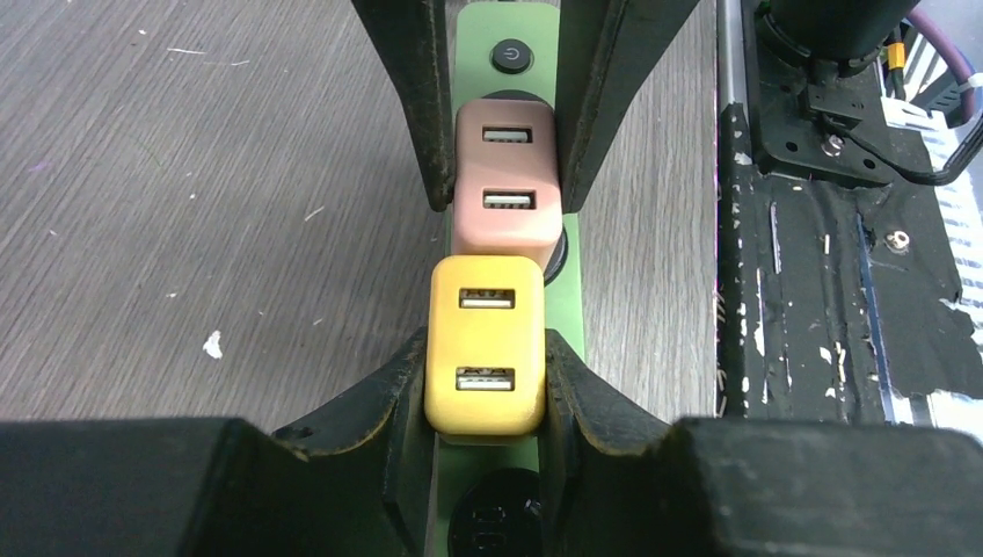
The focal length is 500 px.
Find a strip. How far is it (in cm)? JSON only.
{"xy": [473, 48], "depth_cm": 19.8}
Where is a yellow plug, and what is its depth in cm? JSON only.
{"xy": [485, 344], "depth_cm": 10.7}
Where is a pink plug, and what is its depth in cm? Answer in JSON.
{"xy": [507, 174], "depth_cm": 12.0}
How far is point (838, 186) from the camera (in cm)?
24.6
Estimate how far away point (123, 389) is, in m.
0.172
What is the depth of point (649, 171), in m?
0.241
